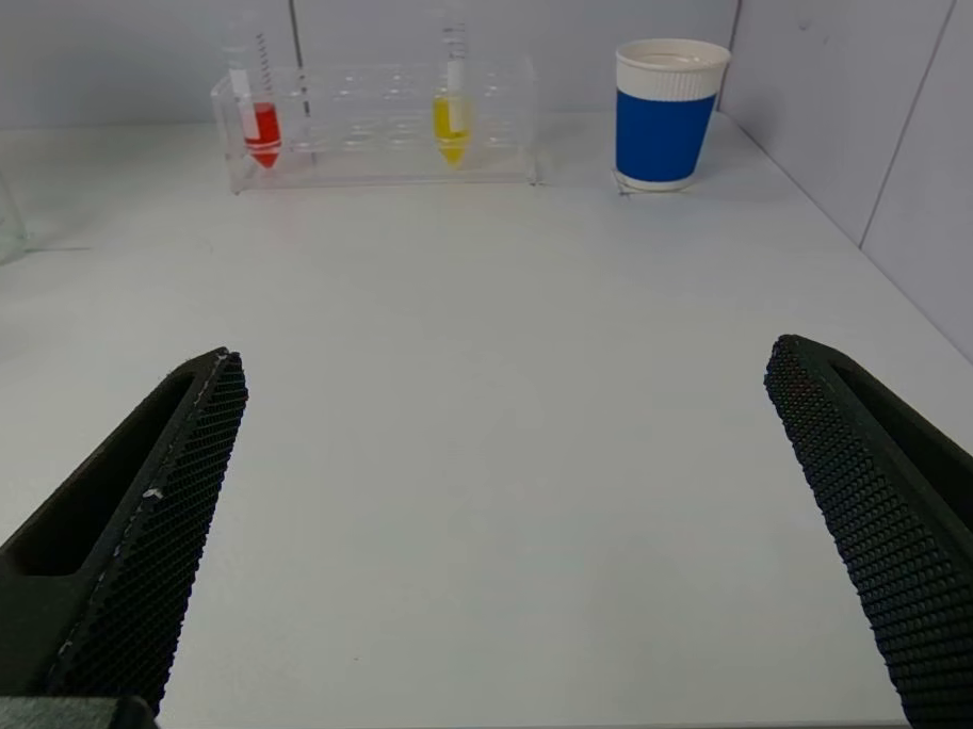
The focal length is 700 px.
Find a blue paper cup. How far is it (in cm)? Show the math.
Position in the image: (673, 70)
Edges: (617, 114), (710, 115)
Apparent size = √((710 - 617)² + (115 - 114)²) = 93 px
Physical size ≈ 6.3 cm
Distance = focal length × physical size / apparent size = 700 × 6.3 / 93 = 47.4 cm
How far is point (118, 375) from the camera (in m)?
0.354
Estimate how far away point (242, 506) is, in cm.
28.2
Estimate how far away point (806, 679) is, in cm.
21.7
